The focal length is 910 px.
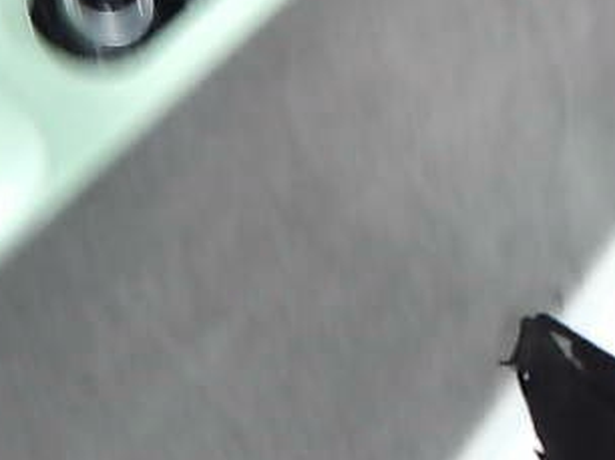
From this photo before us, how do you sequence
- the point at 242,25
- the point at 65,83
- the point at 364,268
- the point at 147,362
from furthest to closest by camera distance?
the point at 364,268 > the point at 147,362 > the point at 242,25 > the point at 65,83

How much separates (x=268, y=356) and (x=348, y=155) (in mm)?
97

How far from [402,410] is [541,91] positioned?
6.74 inches

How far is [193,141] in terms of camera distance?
1.289ft

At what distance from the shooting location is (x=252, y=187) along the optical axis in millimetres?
400

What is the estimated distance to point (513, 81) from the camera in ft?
1.487

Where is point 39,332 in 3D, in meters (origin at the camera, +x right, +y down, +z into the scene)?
(-0.106, 0.041, 0.362)

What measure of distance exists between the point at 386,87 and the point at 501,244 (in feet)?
0.299

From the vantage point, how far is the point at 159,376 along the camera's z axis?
377mm

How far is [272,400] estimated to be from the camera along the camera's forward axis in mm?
393

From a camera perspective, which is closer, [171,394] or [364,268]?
[171,394]

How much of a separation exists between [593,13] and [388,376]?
218 mm

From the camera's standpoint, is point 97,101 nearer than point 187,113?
Yes

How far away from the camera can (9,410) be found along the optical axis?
356mm

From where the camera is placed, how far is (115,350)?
0.372 metres

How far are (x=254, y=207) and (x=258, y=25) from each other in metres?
0.085

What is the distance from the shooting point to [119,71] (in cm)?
32.4

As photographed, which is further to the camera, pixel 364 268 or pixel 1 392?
pixel 364 268

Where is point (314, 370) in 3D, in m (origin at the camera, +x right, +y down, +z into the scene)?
(0.003, 0.060, 0.401)

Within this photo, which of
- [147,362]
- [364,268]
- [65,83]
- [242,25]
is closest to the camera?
[65,83]

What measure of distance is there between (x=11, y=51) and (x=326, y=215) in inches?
6.34

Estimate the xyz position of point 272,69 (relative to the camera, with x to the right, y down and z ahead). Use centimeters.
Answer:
(-1.6, -7.3, 40.9)

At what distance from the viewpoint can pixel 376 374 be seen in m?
0.411
